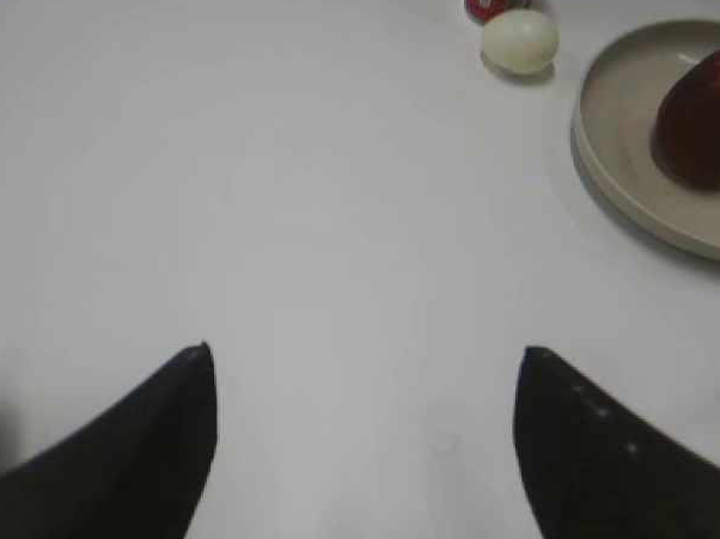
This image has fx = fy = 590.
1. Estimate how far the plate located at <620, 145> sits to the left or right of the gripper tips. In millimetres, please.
Right by 191 mm.
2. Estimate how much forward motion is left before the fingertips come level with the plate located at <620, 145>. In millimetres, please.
Around 329 mm.
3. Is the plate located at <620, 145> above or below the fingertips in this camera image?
Above.
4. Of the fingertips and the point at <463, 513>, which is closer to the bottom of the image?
The point at <463, 513>.
